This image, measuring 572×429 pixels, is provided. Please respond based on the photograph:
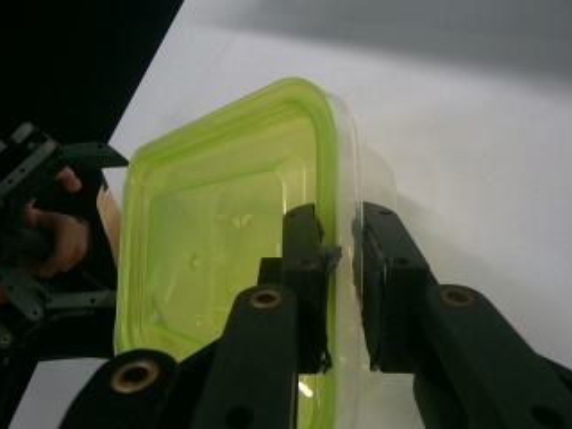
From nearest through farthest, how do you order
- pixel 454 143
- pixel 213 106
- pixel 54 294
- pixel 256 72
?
pixel 454 143, pixel 54 294, pixel 256 72, pixel 213 106

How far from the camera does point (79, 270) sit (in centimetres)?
30.9

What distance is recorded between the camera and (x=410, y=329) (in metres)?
0.078

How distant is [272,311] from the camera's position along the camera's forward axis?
7.0cm

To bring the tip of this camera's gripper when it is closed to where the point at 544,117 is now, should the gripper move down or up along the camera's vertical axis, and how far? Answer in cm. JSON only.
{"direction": "up", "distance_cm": 4.0}

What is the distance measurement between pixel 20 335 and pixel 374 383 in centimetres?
21.4

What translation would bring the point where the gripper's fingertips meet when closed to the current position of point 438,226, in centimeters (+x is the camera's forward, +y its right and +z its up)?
(3.4, 4.5, 0.2)

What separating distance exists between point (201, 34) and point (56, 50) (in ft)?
1.901

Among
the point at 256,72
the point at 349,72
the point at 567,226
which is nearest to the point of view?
the point at 567,226

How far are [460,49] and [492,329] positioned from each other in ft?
0.461

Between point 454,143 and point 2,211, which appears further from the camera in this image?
point 2,211

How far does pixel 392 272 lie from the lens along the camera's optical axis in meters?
0.077

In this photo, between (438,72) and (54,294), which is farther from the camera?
(54,294)

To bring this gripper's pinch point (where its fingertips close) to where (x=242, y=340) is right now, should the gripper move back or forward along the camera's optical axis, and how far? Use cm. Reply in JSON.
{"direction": "back", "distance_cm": 4.9}

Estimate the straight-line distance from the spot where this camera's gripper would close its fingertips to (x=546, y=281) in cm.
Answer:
6.7

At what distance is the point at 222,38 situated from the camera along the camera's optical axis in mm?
346

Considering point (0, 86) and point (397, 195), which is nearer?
point (397, 195)

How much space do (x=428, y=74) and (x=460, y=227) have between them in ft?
0.245

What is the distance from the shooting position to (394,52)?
0.190 m

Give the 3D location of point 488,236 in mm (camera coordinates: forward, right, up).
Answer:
(131, 70, -8)

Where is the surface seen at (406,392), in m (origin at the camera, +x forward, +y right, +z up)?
(0.136, 0.043, -0.063)

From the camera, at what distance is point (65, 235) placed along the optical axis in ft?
0.979

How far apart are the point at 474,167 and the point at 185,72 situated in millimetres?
320

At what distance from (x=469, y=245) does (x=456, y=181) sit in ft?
0.086

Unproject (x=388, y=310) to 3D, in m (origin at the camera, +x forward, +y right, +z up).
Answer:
(0.078, 0.021, -0.019)

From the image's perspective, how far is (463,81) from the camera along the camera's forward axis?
15.7 centimetres

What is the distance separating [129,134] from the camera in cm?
44.1
